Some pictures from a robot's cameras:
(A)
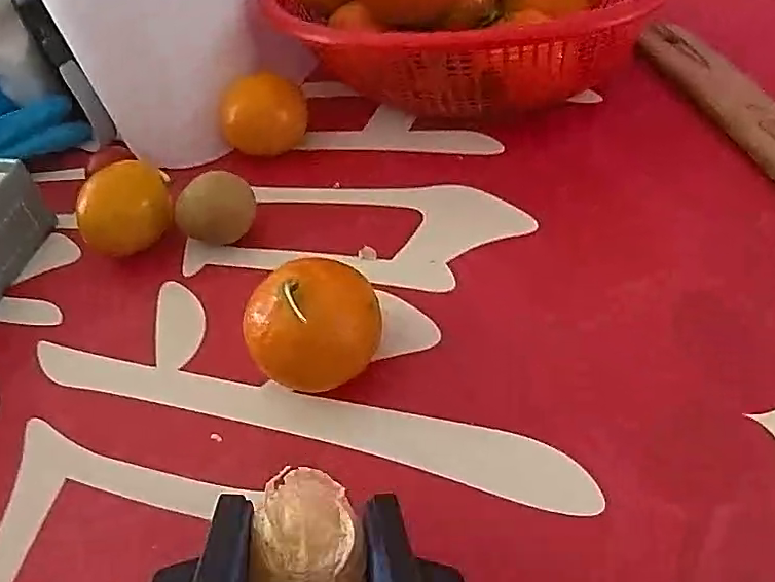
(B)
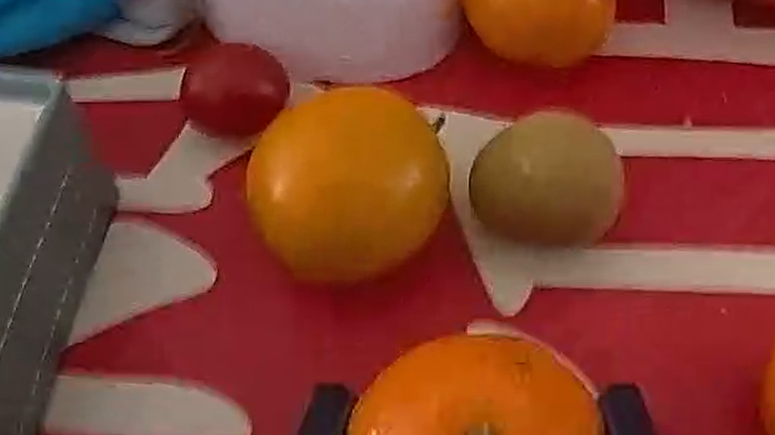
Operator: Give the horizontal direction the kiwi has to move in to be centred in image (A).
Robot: right
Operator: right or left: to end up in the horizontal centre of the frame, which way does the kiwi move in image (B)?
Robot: left
